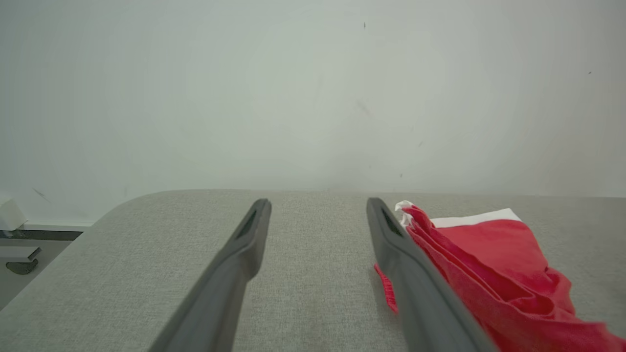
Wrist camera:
- point <344, 276> further than 10cm from cam
(yes/no)
- yes
- point <166, 246> further than 10cm from cam
(yes/no)
- yes
- point <432, 81> further than 100cm from cam
(yes/no)
- no
- point <230, 173> further than 100cm from cam
(yes/no)
- no
- point <295, 36> further than 20cm from cam
(yes/no)
- yes
- point <331, 55> further than 30cm from cam
(yes/no)
- yes
